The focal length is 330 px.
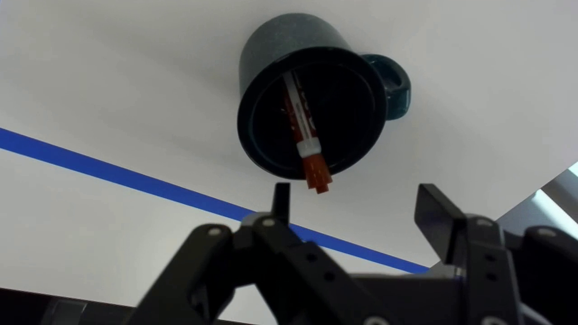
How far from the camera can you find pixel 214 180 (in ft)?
1.182

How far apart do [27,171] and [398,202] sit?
1.345 feet

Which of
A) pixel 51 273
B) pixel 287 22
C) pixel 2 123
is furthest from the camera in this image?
pixel 51 273

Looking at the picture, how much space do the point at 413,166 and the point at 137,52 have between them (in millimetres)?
309

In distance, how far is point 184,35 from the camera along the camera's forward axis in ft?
0.848

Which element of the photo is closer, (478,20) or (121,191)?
(478,20)

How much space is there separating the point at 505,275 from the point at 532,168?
417mm

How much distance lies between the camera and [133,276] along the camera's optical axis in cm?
44.9

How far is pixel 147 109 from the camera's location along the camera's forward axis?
0.295 meters

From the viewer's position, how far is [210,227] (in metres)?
0.115

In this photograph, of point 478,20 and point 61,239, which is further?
point 61,239

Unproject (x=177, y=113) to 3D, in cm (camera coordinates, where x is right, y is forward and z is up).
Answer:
(-10.3, 30.1, 4.6)

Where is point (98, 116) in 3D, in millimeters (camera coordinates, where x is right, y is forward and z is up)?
(-169, 292, 42)

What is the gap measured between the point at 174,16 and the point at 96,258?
1.059 ft

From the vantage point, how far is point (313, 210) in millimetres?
417

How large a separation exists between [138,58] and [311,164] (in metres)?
0.164

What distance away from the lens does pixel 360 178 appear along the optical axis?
392 mm

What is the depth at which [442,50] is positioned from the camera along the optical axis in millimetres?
299

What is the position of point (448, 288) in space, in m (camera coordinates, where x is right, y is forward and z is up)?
(0.043, 0.091, -0.034)

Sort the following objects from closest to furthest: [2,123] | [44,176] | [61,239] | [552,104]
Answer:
[2,123] < [44,176] < [552,104] < [61,239]

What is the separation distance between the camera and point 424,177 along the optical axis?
0.406 metres

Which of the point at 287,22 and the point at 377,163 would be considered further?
the point at 377,163

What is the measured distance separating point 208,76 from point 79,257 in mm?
296
